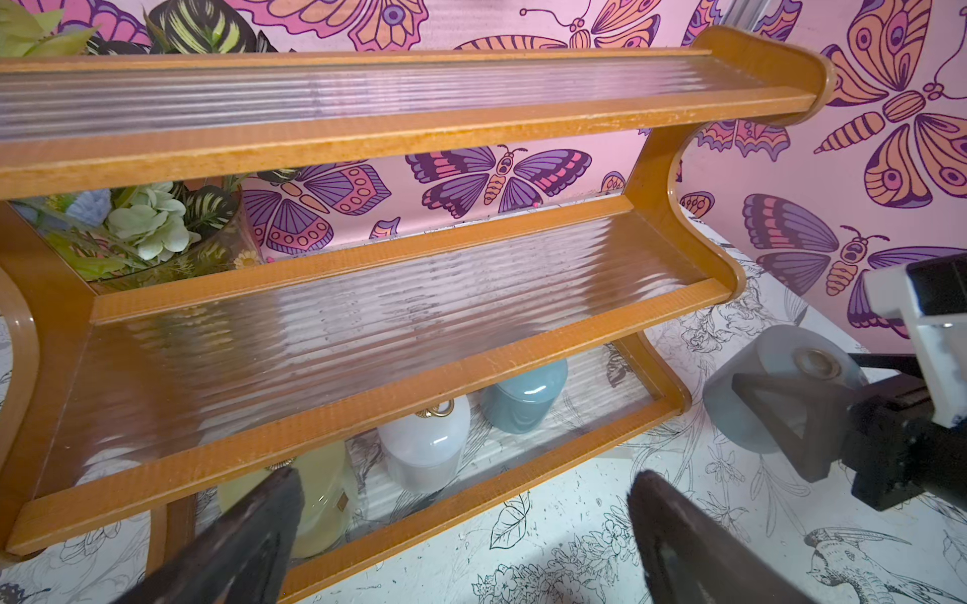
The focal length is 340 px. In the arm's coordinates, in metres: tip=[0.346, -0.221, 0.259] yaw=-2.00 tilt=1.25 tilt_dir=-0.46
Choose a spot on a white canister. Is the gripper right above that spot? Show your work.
White canister: at (424, 439)
Where the gripper would land: (448, 558)
Offset right in the image ≈ -0.018 m
Offset up in the image ≈ 0.075 m
Image right, in the arm's axes = (cos(yaw), sin(yaw)) = (cos(-2.00), sin(-2.00)) = (-0.416, -0.909)
Image up, in the arm's axes = (-sin(yaw), cos(yaw)) = (0.909, -0.416)
Move = offset right × image right + offset up × image up = -0.018 × (-0.416, -0.909) + 0.075 × (0.909, -0.416) = (0.076, -0.015) m
Target = tip + move = (0.346, -0.221) + (0.076, -0.015) = (0.422, -0.236) m
Length of the move = √(0.076² + (-0.015)²) = 0.077 m
Lined up (within 0.02 m)? 0.077 ≥ 0.02, so no
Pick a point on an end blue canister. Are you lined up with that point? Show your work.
End blue canister: at (519, 399)
Where the gripper would land: (448, 558)
Offset right in the image ≈ 0.059 m
Offset up in the image ≈ 0.115 m
Image right, in the arm's axes = (cos(yaw), sin(yaw)) = (cos(-2.00), sin(-2.00)) = (-0.416, -0.909)
Image up, in the arm's axes = (-sin(yaw), cos(yaw)) = (0.909, -0.416)
Move = offset right × image right + offset up × image up = 0.059 × (-0.416, -0.909) + 0.115 × (0.909, -0.416) = (0.080, -0.101) m
Target = tip + move = (0.346, -0.221) + (0.080, -0.101) = (0.426, -0.322) m
Length of the move = √(0.080² + (-0.101)²) = 0.129 m
Lined up (within 0.02 m)? 0.129 ≥ 0.02, so no
